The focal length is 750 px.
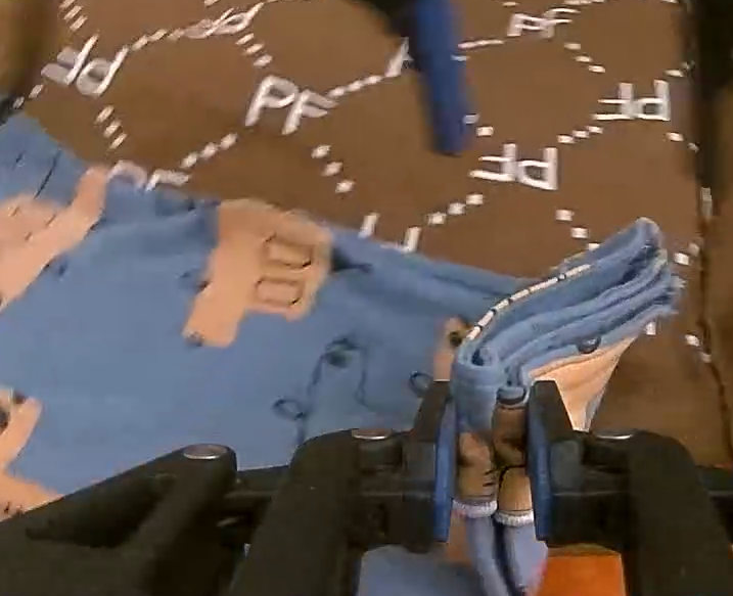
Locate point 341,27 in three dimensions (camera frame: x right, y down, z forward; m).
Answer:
(-0.015, -0.134, 0.368)

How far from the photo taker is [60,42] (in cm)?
34.4

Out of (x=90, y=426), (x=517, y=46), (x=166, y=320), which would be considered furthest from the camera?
(x=517, y=46)

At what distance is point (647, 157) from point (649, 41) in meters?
0.086

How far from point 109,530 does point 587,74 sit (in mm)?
337

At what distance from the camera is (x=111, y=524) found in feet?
0.268

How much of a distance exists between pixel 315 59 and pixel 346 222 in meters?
0.094

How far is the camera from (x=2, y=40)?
1.109ft

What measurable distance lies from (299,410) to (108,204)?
0.121 metres

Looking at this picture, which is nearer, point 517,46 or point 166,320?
point 166,320

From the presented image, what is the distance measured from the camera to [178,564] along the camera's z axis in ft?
0.244

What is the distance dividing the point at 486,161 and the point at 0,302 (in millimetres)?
207

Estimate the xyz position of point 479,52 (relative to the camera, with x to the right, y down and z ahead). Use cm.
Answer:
(5.5, -12.3, 36.9)

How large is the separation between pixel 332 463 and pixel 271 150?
24.5cm

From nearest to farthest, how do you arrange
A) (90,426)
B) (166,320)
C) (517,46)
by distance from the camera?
1. (90,426)
2. (166,320)
3. (517,46)

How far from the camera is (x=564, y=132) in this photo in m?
0.336

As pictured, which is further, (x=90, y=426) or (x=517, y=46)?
(x=517, y=46)

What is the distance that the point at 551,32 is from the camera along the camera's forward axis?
37.7 cm

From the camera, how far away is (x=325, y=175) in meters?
0.318

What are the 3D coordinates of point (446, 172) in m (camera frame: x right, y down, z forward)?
(0.034, -0.053, 0.324)

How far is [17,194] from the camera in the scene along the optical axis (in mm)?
277

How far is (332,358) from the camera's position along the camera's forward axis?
24.4cm
